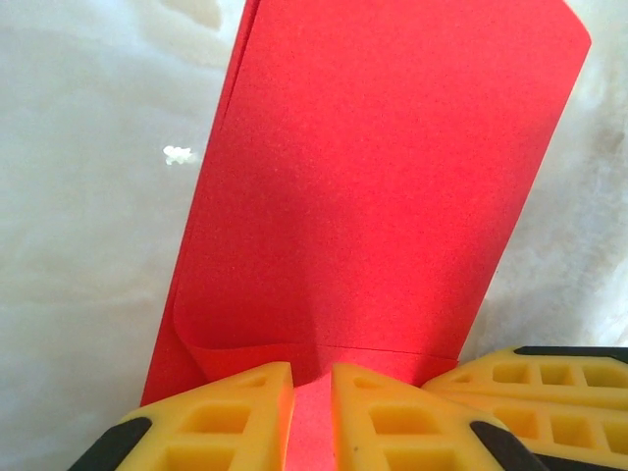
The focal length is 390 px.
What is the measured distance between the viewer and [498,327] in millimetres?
135

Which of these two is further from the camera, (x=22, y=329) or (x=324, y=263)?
(x=324, y=263)

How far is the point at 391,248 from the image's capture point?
97 millimetres

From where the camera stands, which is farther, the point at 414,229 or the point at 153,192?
the point at 414,229

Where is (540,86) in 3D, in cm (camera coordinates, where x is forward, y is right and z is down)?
(11.0, 6.7, -4.4)

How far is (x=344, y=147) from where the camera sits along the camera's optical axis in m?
0.08

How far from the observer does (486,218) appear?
0.11m

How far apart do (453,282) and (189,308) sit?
0.08 m

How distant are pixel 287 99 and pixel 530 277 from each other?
0.11 m

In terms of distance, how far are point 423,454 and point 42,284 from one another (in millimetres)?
66

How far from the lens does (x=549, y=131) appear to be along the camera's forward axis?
118 millimetres

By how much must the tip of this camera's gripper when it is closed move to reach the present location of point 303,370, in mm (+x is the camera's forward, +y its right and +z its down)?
(1, -2, -2)

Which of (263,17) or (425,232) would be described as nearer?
(263,17)

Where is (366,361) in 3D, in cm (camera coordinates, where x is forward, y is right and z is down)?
(10.5, 1.6, 3.3)

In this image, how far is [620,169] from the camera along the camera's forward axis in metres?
0.15

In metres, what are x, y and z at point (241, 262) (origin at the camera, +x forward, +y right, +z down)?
(0.078, -0.013, 0.005)

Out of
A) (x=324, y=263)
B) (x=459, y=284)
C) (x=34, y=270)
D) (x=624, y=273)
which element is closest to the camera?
(x=34, y=270)

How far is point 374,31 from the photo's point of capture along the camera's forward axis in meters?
0.08

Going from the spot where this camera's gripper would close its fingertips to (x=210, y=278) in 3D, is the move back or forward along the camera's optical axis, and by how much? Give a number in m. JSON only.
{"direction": "back", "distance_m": 0.018}

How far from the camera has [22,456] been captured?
0.07 m

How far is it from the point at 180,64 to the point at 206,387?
5.9cm

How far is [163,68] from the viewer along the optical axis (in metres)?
0.06

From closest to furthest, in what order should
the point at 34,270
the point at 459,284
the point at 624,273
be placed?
the point at 34,270, the point at 459,284, the point at 624,273

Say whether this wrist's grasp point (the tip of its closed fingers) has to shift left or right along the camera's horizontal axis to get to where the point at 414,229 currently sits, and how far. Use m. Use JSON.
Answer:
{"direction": "right", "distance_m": 0.027}

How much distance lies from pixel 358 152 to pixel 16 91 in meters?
0.06

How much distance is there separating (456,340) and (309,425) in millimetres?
55

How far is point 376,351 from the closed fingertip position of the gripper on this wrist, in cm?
2.2
